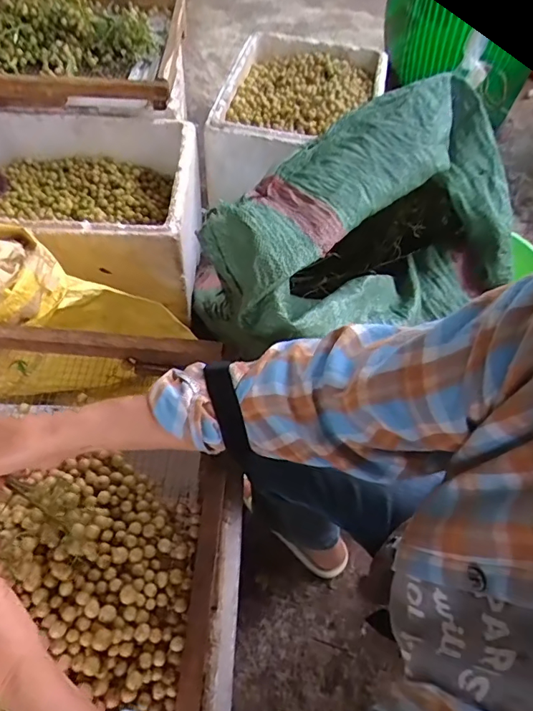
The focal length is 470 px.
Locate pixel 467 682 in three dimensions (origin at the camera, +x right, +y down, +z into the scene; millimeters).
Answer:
(105, 171, 246)

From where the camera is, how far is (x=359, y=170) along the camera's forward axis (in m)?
0.49

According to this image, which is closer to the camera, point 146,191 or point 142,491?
point 142,491

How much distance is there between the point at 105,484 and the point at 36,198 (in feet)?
2.37

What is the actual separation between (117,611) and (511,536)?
0.36 metres

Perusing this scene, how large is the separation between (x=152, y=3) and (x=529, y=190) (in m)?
1.16

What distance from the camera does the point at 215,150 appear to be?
106.5 cm

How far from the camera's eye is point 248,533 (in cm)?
80.5

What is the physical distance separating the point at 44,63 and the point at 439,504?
120.6 cm

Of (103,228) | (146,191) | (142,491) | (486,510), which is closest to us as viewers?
(486,510)

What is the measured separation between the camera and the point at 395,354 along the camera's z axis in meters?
0.32

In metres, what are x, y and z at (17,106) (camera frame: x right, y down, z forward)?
(-0.536, -0.536, 1.017)

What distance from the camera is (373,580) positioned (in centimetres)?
53.2

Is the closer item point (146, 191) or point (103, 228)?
point (103, 228)

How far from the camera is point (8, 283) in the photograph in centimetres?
60.4

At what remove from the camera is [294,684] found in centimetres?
70.5

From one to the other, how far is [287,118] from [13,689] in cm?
121.4

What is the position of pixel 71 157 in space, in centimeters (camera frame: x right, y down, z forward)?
(-43.7, -44.4, 105.8)

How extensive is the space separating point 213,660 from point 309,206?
1.498 feet

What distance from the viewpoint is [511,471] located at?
258 mm

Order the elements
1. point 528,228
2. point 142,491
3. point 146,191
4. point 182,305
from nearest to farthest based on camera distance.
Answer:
point 142,491 → point 182,305 → point 146,191 → point 528,228

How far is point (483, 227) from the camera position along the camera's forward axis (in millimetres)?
589

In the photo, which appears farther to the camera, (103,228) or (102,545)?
(103,228)
